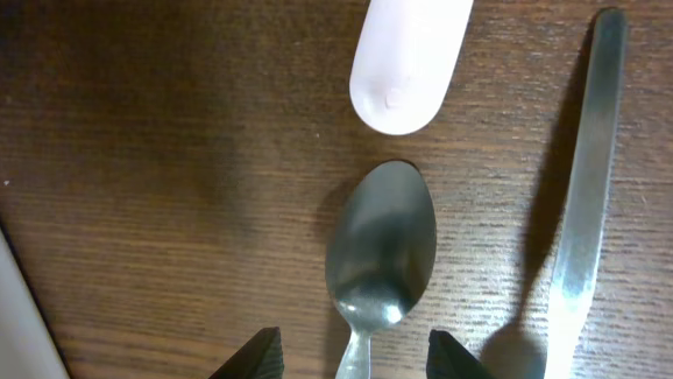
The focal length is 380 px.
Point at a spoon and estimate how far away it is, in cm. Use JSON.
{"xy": [383, 244], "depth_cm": 9.6}
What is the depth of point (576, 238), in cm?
9.7
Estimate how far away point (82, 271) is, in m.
0.124
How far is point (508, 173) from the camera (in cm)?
9.8
